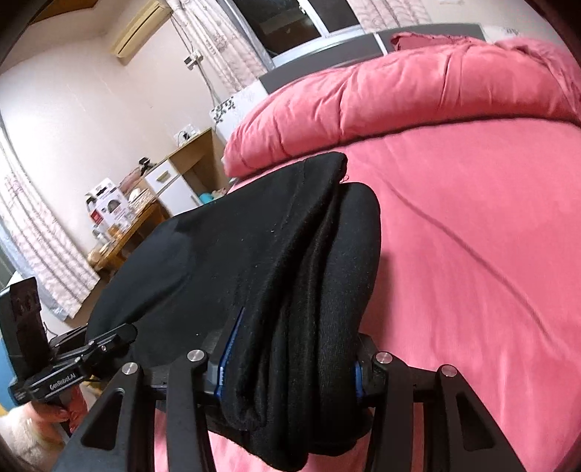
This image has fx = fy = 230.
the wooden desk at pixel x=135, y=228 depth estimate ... 114.2 cm
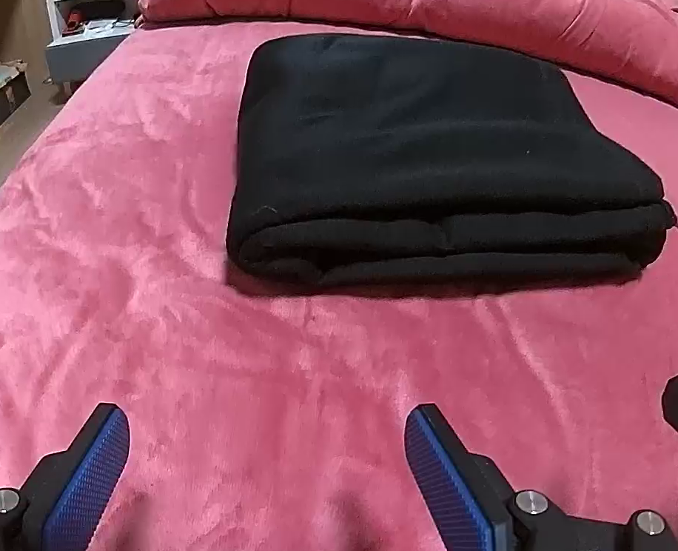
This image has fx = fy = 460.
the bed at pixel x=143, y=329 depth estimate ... 22.5 cm
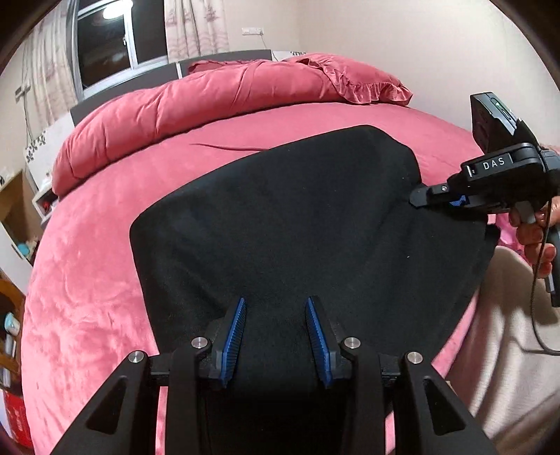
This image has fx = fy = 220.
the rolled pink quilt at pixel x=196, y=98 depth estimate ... 52.9 cm
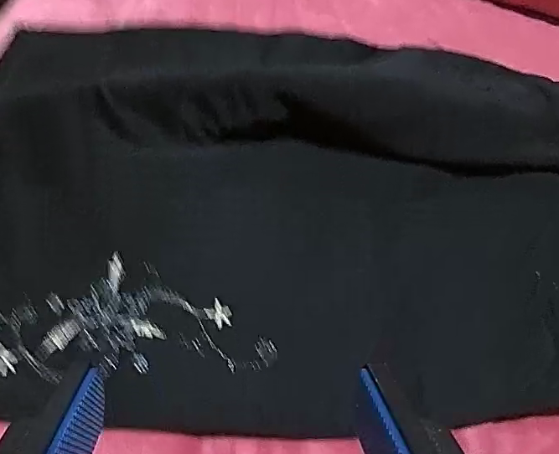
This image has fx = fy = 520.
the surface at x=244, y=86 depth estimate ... 34.5 cm
